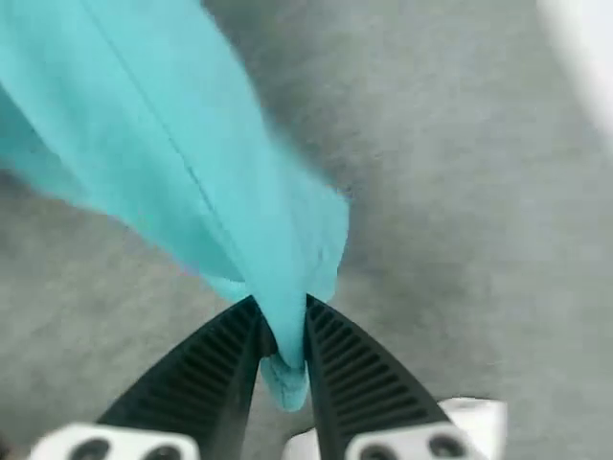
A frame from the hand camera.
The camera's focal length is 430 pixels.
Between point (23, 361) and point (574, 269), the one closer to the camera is point (23, 361).
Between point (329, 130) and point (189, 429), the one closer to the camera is point (189, 429).
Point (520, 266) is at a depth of 34.5 cm.
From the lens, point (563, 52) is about 34.3 cm away.
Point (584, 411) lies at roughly 38.3 cm from the camera.
